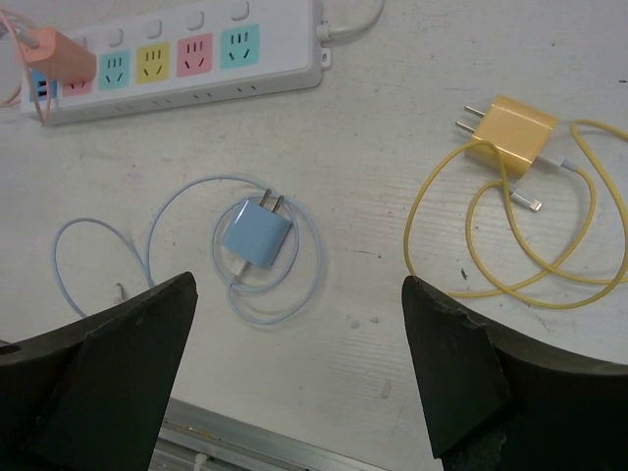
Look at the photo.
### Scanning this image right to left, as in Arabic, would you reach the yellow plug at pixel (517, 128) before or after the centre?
Before

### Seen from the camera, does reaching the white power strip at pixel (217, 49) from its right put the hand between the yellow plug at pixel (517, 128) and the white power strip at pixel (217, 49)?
Yes

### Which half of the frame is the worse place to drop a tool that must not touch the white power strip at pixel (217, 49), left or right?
Left

